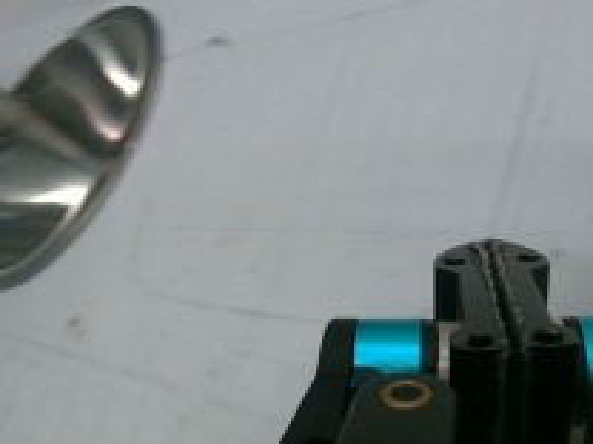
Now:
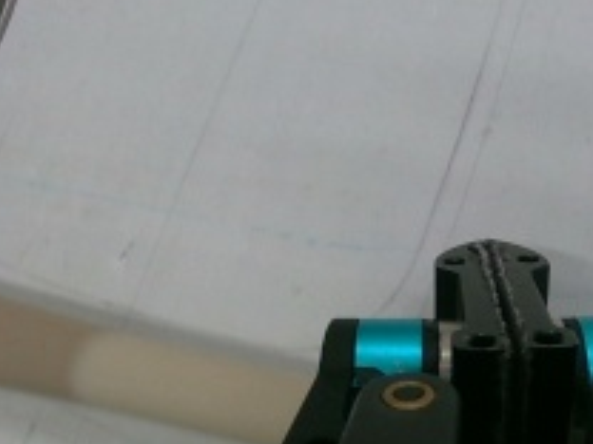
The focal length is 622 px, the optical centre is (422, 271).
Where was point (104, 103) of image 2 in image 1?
[228, 157]
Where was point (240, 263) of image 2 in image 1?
[345, 260]
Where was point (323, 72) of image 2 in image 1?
[402, 99]
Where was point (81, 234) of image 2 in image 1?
[215, 261]
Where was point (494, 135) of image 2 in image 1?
[549, 121]
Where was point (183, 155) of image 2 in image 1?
[293, 184]
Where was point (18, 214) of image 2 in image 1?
[165, 254]
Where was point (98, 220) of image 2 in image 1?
[228, 247]
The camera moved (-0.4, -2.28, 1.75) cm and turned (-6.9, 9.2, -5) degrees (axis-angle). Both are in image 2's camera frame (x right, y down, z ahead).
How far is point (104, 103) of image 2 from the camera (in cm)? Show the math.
In image 1: (228, 157)
Lens distortion: small
Without the rotation = (228, 157) rotated by (6.9, -9.2, 5) degrees = (118, 44)
Parallax in y = 44 - 103 = -59 px
Pixels from centre = 44 - 271 = -227 px
Depth = (focal length * move down - pixels from centre * move ahead) / parallax = (622 * (-2.28) - (-227) * 1.75) / (-59) = (-1418.16 - (-397.25)) / (-59) = -1020.91 / (-59) = 17.3 cm
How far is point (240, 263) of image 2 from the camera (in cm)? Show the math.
In image 1: (345, 260)
Lens distortion: small
Without the rotation = (345, 260) rotated by (6.9, -9.2, 5) degrees = (244, 171)
Parallax in y = 171 - 263 = -92 px
Pixels from centre = 171 - 271 = -100 px
Depth = (focal length * move down - pixels from centre * move ahead) / parallax = (622 * (-2.28) - (-100) * 1.75) / (-92) = (-1418.16 - (-175)) / (-92) = -1243.16 / (-92) = 13.5 cm
